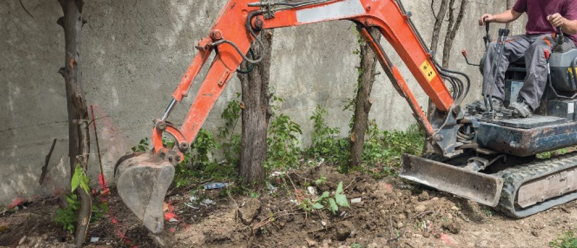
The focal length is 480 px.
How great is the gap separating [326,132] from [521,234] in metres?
3.29

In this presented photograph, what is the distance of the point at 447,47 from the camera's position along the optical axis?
6.77 metres

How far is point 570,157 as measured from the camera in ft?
19.6

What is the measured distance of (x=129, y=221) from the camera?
16.5 feet

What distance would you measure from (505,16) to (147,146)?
4887 millimetres

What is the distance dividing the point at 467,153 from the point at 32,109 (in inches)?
203

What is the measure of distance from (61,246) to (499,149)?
15.3ft

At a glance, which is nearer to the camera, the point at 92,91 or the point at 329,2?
the point at 329,2

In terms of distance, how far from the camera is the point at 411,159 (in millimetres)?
5832

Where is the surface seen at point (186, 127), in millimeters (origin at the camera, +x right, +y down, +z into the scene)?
(-797, 29, 3747)

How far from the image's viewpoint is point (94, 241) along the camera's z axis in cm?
462

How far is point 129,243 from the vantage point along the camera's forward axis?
4548mm

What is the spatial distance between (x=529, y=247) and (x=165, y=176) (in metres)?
3.50

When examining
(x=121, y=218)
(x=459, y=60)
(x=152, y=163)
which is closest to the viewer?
(x=152, y=163)

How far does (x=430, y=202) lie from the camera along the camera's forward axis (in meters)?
5.35

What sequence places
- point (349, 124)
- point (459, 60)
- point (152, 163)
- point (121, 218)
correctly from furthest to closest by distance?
point (459, 60)
point (349, 124)
point (121, 218)
point (152, 163)

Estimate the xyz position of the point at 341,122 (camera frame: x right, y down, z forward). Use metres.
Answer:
(0.87, -0.03, 7.93)

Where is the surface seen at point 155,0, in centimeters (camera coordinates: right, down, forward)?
(-164, -153, 592)

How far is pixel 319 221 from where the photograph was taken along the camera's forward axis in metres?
5.00

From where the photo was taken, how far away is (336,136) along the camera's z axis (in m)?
7.85

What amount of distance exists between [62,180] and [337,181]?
10.9 ft

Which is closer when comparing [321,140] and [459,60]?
[321,140]

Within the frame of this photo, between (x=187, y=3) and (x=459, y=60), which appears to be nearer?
(x=187, y=3)
